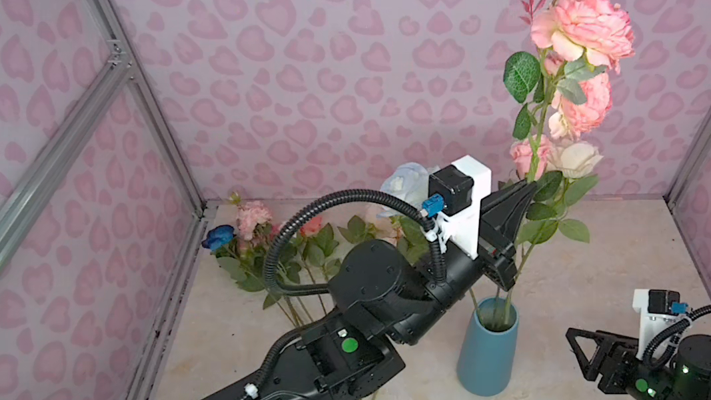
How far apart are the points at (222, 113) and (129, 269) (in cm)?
37.8
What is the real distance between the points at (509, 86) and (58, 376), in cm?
83.8
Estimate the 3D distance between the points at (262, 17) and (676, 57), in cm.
80.4
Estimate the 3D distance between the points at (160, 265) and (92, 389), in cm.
31.2
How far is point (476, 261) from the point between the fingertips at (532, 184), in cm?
10.6
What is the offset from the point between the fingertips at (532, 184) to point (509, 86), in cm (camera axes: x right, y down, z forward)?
-4.5, -6.8, -10.5
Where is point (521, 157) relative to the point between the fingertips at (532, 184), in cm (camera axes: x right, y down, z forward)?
2.2, -5.4, 15.2
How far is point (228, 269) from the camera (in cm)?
105.7
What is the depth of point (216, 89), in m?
1.04
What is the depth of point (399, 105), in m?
1.07
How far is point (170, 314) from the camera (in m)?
1.06
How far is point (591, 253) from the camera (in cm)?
111.7
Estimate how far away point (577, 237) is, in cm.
72.8
